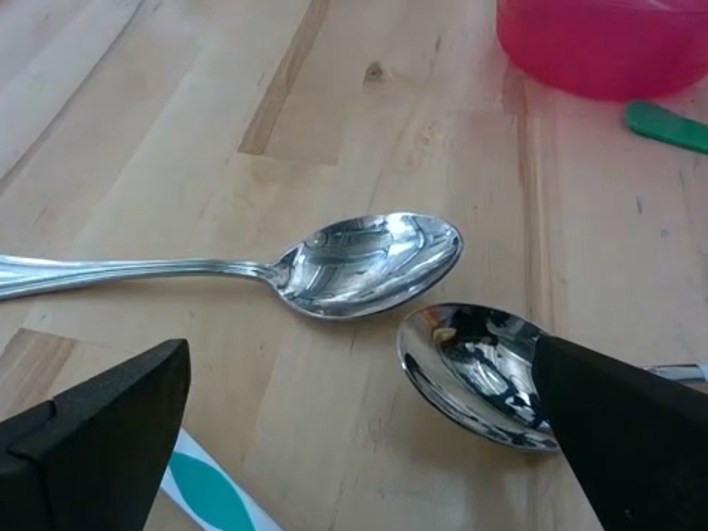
Suppose someone pokes the pink bowl at (x=610, y=49) so it slides right in the picture; does it go away from the centre or toward the centre of the frame? -> away from the centre
For the shortest reach from an image edge to the pink bowl at (x=610, y=49), should the arm enter from the right or left edge? -> right
From the camera's perspective, should a hand pushing the green handle at (x=653, y=121) sideways toward the gripper start on its right or left side? -> right
